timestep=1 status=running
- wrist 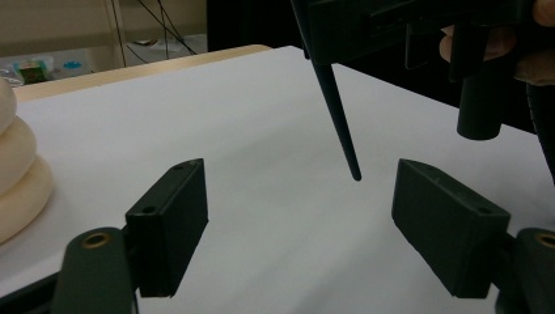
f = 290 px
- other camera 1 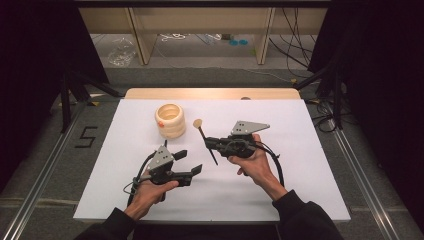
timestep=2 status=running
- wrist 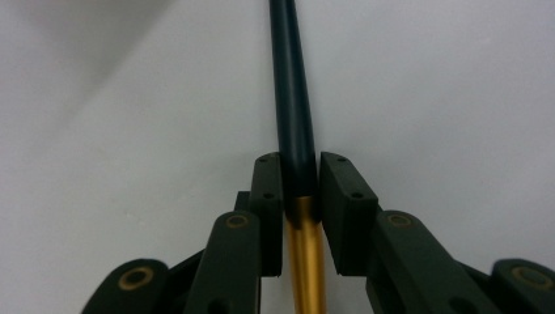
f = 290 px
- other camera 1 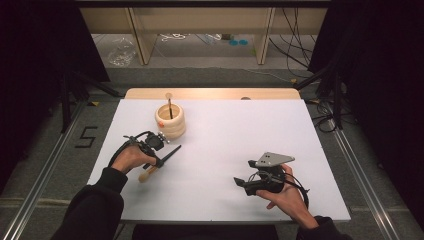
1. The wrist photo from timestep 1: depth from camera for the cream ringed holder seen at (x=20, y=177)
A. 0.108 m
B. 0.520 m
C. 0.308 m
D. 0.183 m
D
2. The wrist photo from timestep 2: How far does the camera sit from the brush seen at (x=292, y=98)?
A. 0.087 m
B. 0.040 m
A
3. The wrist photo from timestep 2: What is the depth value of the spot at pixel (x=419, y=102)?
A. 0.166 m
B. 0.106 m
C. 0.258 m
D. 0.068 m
B
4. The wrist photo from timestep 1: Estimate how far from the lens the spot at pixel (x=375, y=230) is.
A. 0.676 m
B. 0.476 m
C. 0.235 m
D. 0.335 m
C
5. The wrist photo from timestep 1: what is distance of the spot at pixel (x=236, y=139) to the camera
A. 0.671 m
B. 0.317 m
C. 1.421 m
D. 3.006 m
B
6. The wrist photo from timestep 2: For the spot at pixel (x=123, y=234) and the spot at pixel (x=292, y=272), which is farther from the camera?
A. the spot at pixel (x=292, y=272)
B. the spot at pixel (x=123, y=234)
B
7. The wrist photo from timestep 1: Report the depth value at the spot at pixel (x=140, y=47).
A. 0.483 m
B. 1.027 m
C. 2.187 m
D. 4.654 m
C
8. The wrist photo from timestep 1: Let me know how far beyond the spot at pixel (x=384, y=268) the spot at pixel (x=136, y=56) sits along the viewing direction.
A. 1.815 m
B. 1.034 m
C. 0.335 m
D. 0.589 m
A
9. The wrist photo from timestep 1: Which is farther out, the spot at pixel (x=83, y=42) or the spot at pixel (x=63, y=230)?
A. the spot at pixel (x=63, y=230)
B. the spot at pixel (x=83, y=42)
B
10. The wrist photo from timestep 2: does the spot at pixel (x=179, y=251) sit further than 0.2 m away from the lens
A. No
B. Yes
A
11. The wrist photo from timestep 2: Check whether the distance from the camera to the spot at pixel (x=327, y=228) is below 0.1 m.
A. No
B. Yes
B
